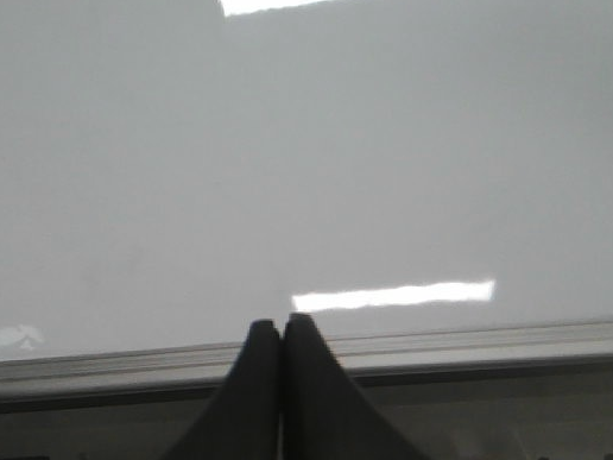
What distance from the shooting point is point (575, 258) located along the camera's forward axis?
0.306m

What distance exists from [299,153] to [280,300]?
82 mm

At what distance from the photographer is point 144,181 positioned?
330 millimetres

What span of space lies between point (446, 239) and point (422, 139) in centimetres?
5.6

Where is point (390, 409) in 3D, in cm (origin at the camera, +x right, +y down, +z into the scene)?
(4.9, 10.6, 35.3)

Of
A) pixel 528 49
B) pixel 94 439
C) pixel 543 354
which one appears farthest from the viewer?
pixel 94 439

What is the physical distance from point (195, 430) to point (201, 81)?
28.7cm

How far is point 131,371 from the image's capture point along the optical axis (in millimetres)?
312

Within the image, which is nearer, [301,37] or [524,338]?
[524,338]

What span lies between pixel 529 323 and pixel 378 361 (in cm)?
7.9

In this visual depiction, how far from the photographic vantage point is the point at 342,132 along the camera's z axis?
12.79 inches

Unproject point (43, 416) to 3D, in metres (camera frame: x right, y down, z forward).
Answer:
(-0.148, 0.104, 0.330)

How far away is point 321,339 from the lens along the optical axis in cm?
10.4

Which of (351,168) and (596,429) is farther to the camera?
(596,429)

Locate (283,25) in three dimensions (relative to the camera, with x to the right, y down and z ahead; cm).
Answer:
(-1.4, -12.0, 33.7)

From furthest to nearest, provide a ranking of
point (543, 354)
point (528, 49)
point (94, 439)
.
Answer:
point (94, 439) > point (528, 49) > point (543, 354)

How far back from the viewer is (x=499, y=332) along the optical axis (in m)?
0.304

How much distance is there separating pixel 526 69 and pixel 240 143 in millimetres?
163

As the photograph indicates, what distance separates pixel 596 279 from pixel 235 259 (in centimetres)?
18.6

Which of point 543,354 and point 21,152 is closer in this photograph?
point 543,354

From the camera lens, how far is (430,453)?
0.378m

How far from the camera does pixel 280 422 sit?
93 mm

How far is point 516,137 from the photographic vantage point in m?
0.317
